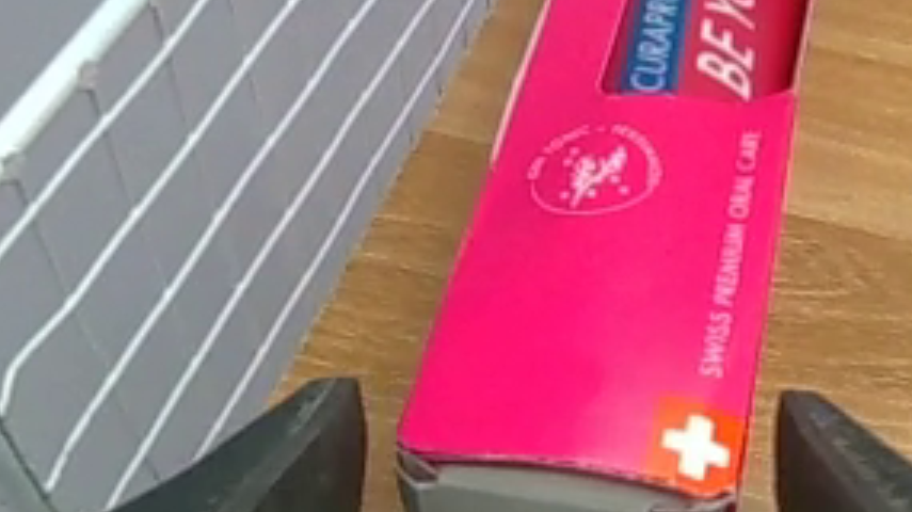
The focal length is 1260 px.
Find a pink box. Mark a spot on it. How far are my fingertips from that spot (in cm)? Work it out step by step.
Where the fingertips would meet: at (564, 413), depth ≈ 14.9 cm
Pink box: at (577, 417), depth ≈ 12.4 cm
Ahead = object depth - fingertip depth = 12.4 - 14.9 = -2.5 cm
Right of the fingertips ≈ 0.1 cm
Down from the fingertips ≈ -0.3 cm
Straight-line distance = sqrt(ahead^2 + right^2 + down^2) = sqrt((-2.5)^2 + 0.1^2 + (-0.3)^2) = 2.5 cm
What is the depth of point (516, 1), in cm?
22.6
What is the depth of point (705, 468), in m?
0.121
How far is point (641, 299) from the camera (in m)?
0.135
